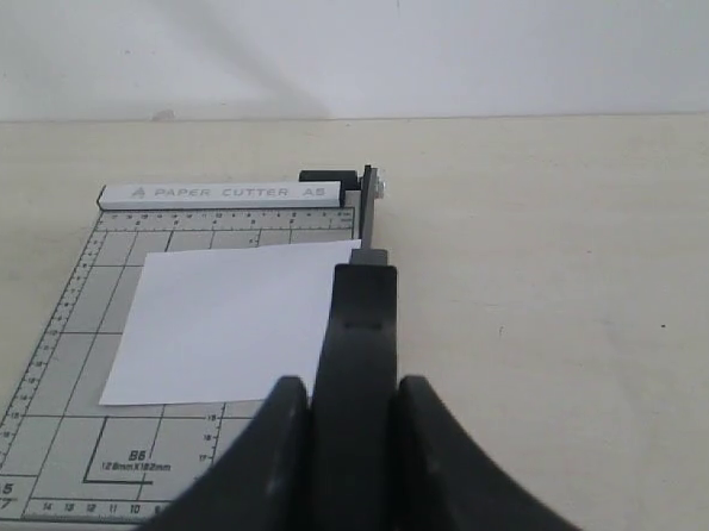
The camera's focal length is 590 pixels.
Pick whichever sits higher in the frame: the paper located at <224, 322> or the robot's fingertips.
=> The paper located at <224, 322> is higher in the frame.
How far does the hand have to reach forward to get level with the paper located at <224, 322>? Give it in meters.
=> The paper located at <224, 322>: 0.19 m.
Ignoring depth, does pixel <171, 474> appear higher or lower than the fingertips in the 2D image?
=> In the 2D image, pixel <171, 474> appears lower than the fingertips.
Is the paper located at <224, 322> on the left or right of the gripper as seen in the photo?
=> My answer: left.
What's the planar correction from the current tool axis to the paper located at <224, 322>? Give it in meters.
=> It's 0.07 m to the left and 0.07 m down in the gripper's frame.
